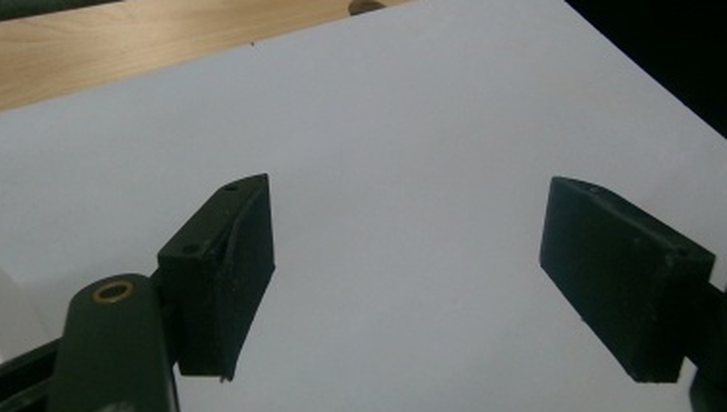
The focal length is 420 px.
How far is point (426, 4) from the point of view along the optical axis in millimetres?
425

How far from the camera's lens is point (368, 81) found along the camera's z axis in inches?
13.63

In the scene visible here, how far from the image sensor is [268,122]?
299 millimetres

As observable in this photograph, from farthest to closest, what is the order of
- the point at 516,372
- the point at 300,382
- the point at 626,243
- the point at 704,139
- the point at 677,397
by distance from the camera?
the point at 704,139, the point at 677,397, the point at 516,372, the point at 300,382, the point at 626,243

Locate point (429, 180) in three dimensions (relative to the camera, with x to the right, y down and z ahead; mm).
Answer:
(50, -20, 312)

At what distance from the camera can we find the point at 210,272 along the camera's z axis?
69mm

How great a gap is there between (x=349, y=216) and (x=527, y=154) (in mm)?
175

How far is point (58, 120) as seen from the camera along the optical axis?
0.258m

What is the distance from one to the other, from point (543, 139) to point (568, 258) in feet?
1.003

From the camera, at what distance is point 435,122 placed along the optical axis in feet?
1.130

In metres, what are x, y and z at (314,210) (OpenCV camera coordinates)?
(-0.032, 0.003, 0.273)

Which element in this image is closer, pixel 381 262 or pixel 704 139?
pixel 381 262

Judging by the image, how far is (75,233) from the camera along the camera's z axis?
0.229m

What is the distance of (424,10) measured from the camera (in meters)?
0.419

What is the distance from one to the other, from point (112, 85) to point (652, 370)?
32.3cm

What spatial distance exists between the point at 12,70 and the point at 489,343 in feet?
1.220

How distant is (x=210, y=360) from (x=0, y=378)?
0.094 feet

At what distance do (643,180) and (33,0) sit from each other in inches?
59.34

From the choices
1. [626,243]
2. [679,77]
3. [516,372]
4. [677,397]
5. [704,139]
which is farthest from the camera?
[679,77]

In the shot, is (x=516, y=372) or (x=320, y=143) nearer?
(x=516, y=372)

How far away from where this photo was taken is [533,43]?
17.42 inches

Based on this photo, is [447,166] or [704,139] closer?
[447,166]

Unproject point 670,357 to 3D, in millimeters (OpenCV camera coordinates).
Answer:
(54, 27, 74)
